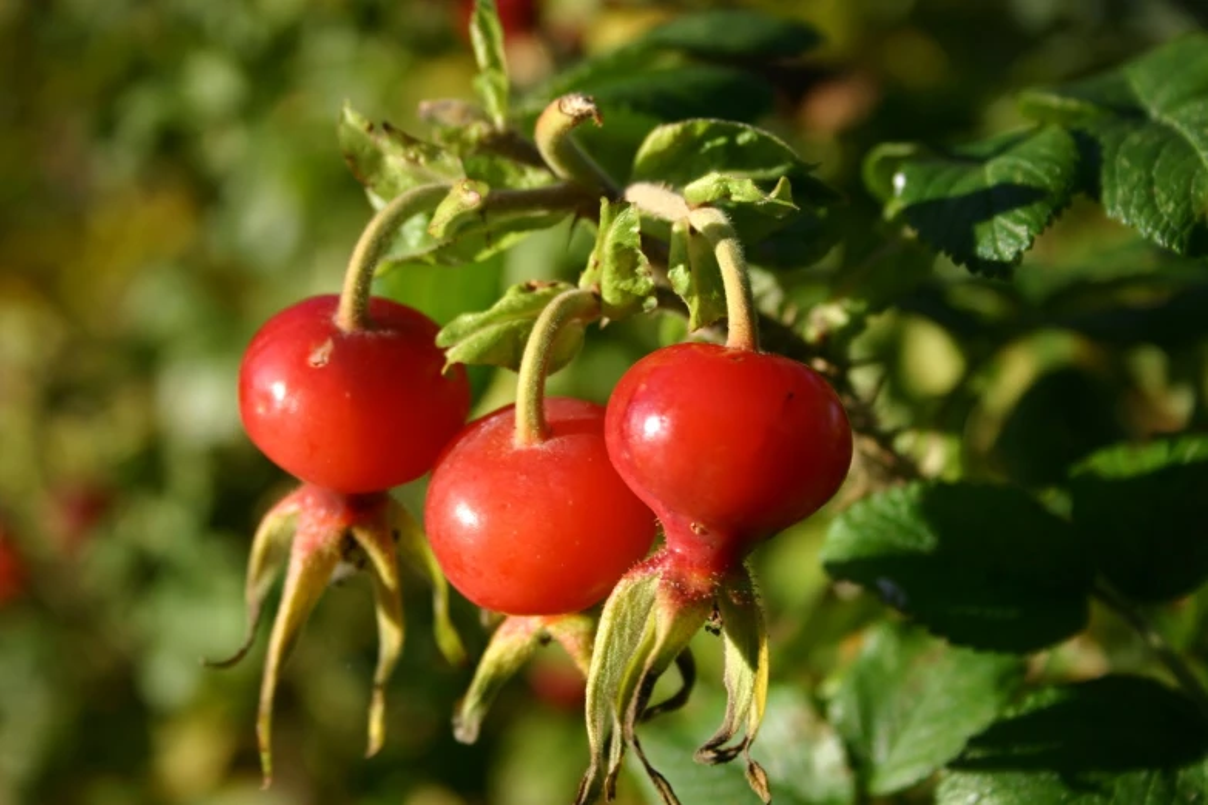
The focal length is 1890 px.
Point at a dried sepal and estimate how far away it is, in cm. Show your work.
Location: (293, 619)
Edge pixels: (266, 785), (318, 523)
Apparent size = sqrt((318 - 266)^2 + (785 - 523)^2) = 267 px
Physical size: about 2.7 cm
Depth = focal length * physical size / apparent size = 1890 * 2.7 / 267 = 19.1 cm
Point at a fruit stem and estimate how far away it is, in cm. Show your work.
Location: (540, 360)
Edge pixels: (516, 443), (573, 289)
Apparent size = sqrt((573 - 516)^2 + (443 - 289)^2) = 164 px
Physical size: about 1.5 cm
Depth = focal length * physical size / apparent size = 1890 * 1.5 / 164 = 17.3 cm
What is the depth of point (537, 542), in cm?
17.0
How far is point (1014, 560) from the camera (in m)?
0.206
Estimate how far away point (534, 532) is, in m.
0.170
